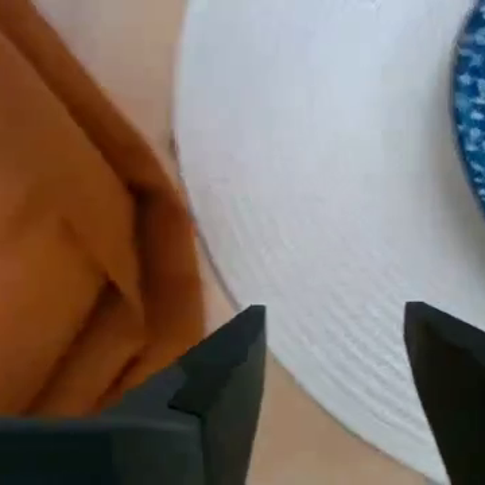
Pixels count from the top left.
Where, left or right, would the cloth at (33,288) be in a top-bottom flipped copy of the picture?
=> left
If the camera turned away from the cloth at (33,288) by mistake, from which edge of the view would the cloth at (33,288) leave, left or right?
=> left
